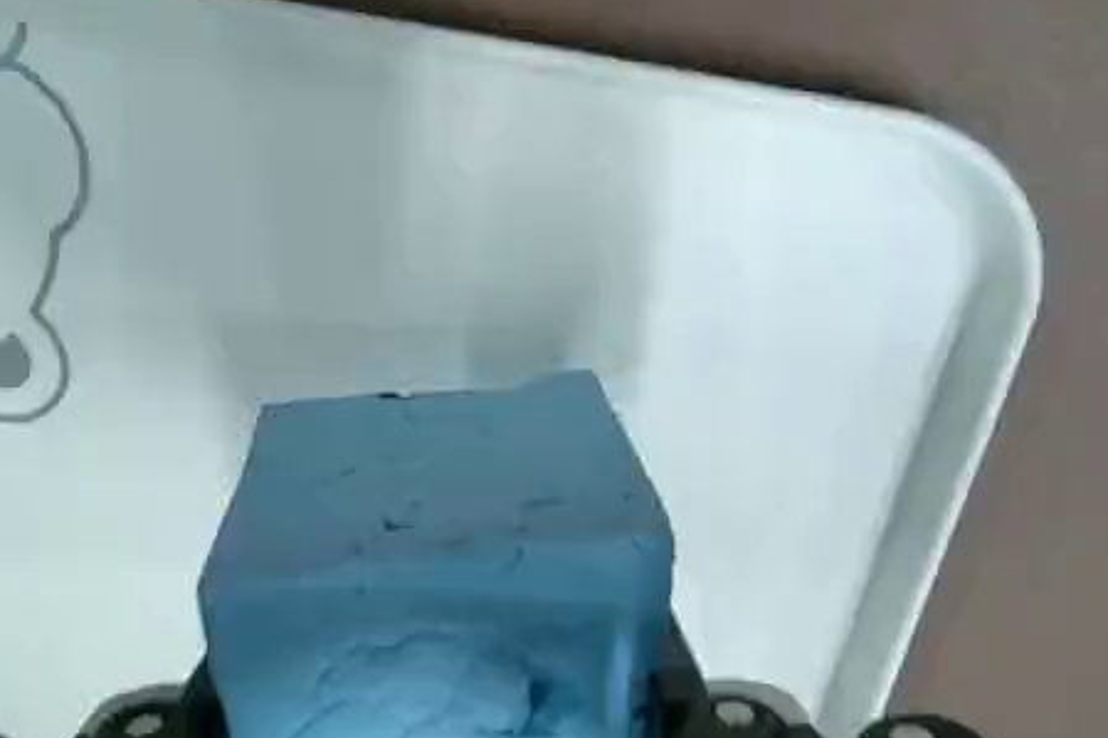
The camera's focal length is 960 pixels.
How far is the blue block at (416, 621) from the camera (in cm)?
13.0
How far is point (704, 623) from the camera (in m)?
0.210
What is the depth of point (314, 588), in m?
0.126
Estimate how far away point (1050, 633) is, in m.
0.202
